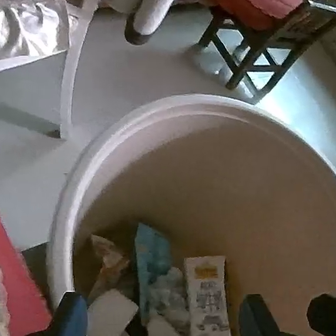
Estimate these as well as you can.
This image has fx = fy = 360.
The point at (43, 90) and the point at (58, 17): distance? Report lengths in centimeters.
46.7
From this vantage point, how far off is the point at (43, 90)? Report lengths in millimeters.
1074
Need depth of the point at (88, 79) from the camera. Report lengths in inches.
45.6
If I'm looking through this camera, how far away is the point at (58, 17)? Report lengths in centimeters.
64.4
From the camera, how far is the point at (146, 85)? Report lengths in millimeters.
1239
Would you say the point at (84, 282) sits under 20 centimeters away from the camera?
nope
